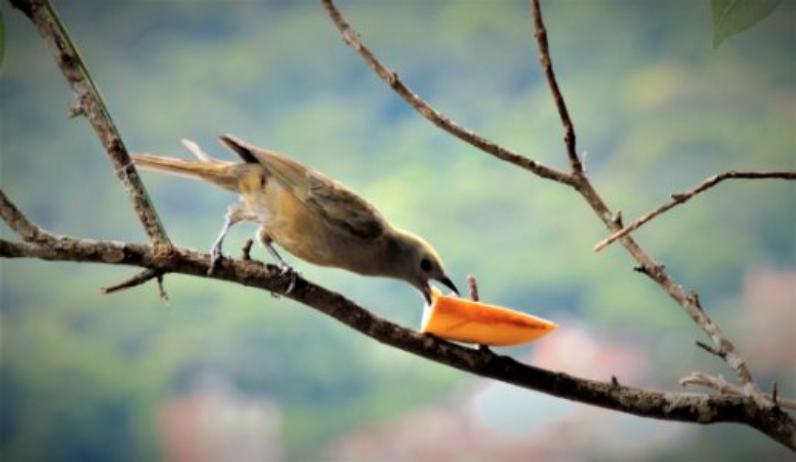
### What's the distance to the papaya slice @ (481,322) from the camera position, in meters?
The camera is 0.562 meters from the papaya slice @ (481,322).

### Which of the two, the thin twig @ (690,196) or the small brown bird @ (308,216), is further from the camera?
The more distant is the small brown bird.

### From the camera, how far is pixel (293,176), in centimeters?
Around 67.1 centimeters.

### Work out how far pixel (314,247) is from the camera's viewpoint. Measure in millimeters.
The camera is 657 millimeters from pixel (314,247).

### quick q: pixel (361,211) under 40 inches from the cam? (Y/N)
Y

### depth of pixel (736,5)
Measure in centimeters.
Close to 42.1 centimeters.

